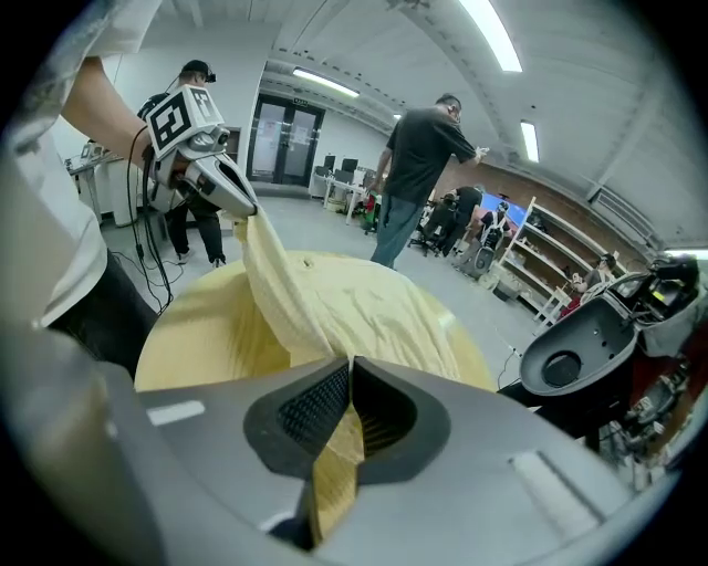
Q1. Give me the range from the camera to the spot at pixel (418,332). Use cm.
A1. 28.6

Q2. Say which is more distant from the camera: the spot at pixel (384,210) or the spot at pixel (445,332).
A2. spot at pixel (384,210)

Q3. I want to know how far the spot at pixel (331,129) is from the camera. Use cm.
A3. 412.2

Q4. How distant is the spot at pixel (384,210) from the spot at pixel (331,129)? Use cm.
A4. 505.3

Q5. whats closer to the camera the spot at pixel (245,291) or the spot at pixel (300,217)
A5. spot at pixel (245,291)

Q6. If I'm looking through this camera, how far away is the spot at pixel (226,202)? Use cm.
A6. 17.5

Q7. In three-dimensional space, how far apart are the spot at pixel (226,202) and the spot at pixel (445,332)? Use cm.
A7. 43.7

